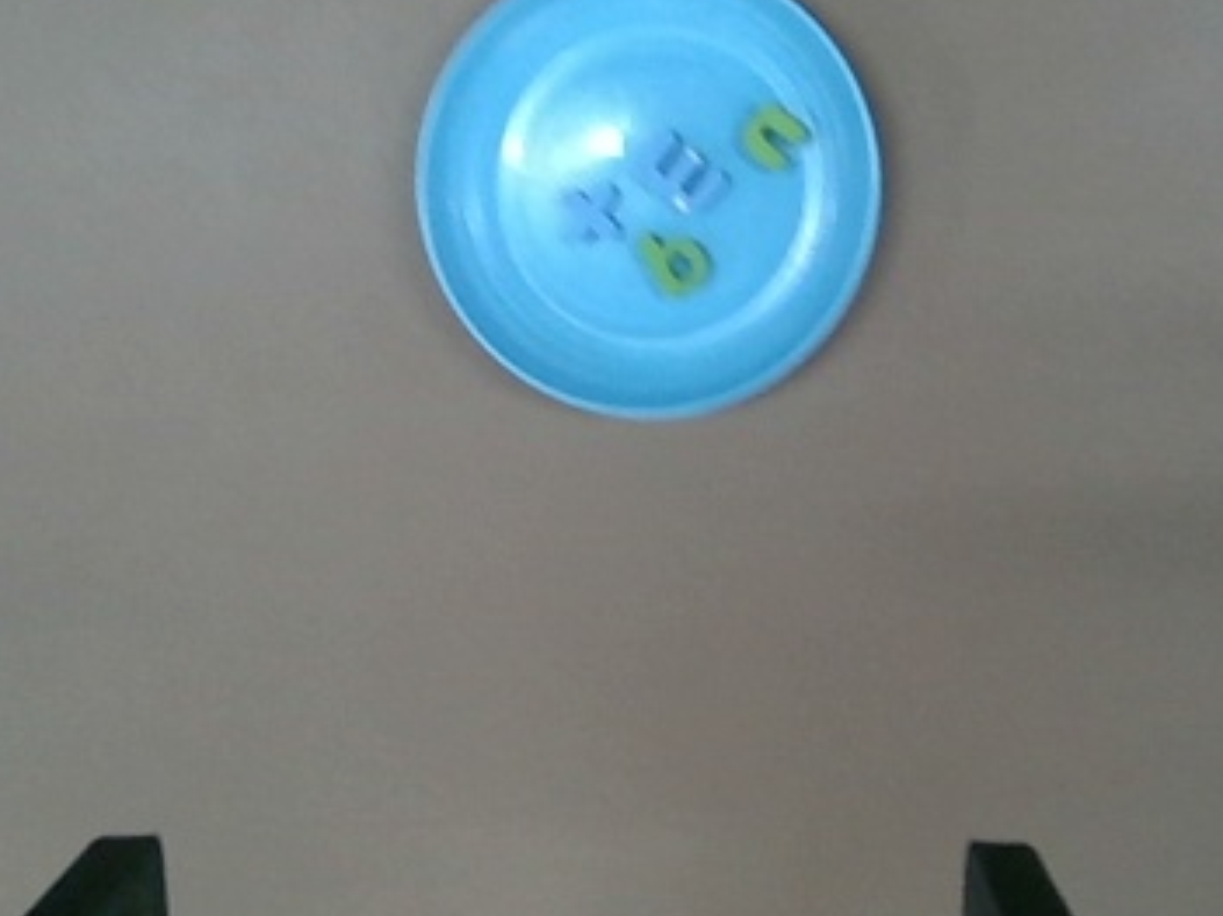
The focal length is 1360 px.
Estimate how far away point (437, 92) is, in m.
0.581
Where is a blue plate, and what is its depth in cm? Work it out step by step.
Pixel: (649, 186)
Edges: (419, 182), (879, 182)
Apparent size = 879 − 419 = 460 px
True size ≈ 19.9 cm
Depth = focal length × true size ÷ apparent size = 1360 × 19.9 ÷ 460 = 58.8 cm
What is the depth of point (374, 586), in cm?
64.6
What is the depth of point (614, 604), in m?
0.637
